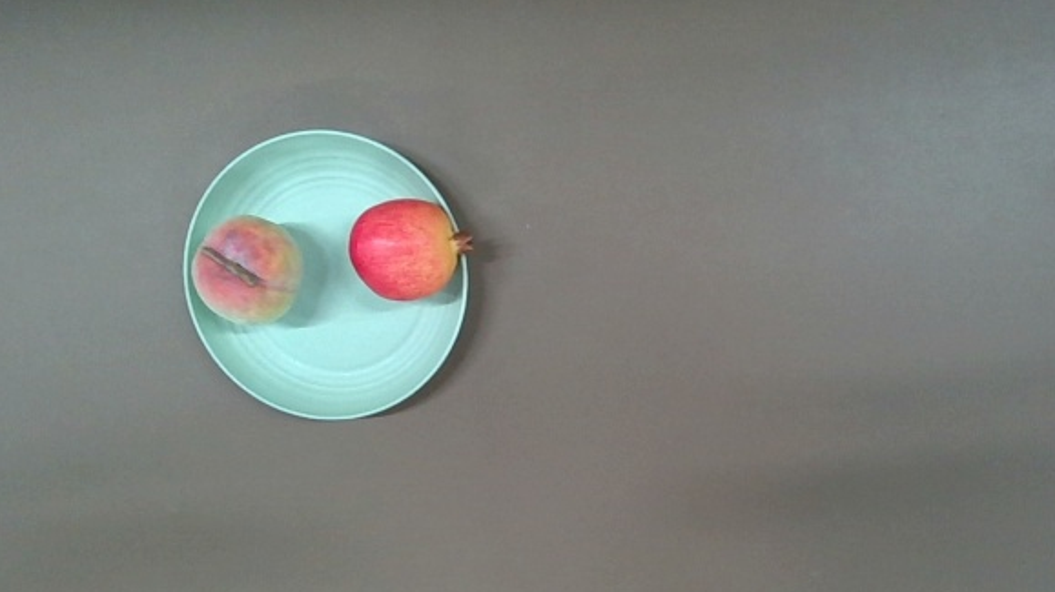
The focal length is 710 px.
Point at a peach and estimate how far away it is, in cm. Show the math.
Position in the image: (248, 263)
Edge pixels: (224, 317), (271, 223)
Span in the image = sqrt((271 - 224)^2 + (317 - 223)^2) = 105 px
Physical span ≈ 8.0 cm
Distance from the camera = focal length * physical span / span in the image = 710 * 8.0 / 105 = 54.1 cm
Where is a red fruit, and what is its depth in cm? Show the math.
Position in the image: (407, 248)
Edge pixels: (368, 209), (444, 285)
Span in the image = sqrt((444 - 368)^2 + (285 - 209)^2) = 107 px
Physical span ≈ 7.6 cm
Distance from the camera = focal length * physical span / span in the image = 710 * 7.6 / 107 = 50.4 cm
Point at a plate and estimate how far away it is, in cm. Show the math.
Position in the image: (350, 354)
Edge pixels: (326, 132), (326, 418)
Span in the image = 418 - 132 = 286 px
Physical span ≈ 22.7 cm
Distance from the camera = focal length * physical span / span in the image = 710 * 22.7 / 286 = 56.4 cm
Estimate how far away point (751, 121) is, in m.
0.55
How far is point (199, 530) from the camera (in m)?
0.61
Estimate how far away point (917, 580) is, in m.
0.60
